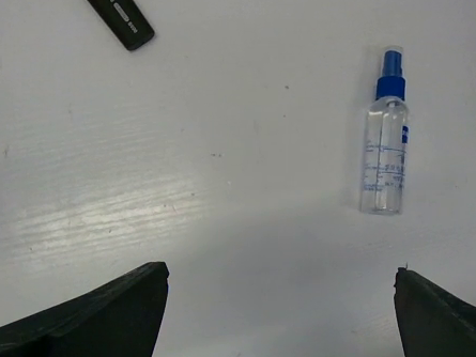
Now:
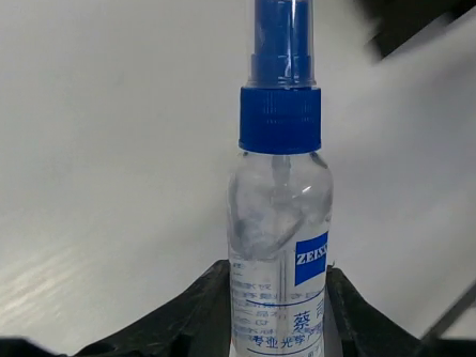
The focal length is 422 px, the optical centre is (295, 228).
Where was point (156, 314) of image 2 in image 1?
on the gripper
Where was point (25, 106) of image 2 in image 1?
[342, 66]
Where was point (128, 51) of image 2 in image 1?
[418, 46]
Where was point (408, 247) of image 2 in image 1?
out of view
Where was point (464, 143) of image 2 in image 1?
out of view
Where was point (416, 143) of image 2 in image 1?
out of view
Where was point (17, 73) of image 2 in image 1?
[345, 42]
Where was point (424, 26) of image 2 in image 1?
out of view
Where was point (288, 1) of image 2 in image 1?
moved
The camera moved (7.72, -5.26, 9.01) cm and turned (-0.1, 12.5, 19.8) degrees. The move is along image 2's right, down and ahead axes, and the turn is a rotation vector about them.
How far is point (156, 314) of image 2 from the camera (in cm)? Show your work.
Same point in image 1: it moves with the camera, so can't triangulate
Depth by eye: about 9.5 cm
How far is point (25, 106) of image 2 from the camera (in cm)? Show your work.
Same point in image 1: (342, 66)
Lens distortion: small
Without the rotation = (342, 66) rotated by (0.1, -12.5, -19.8) degrees = (193, 72)
Disparity in x = 193 - 25 = 168 px
Pixels from centre = 193 - 295 = -102 px
Depth = (focal length * move right - pixels from centre * move ahead) / disparity = (422 * 7.72 - (-102) * 9.01) / 168 = (3257.84 - (-919.02)) / 168 = 4176.86 / 168 = 24.9 cm
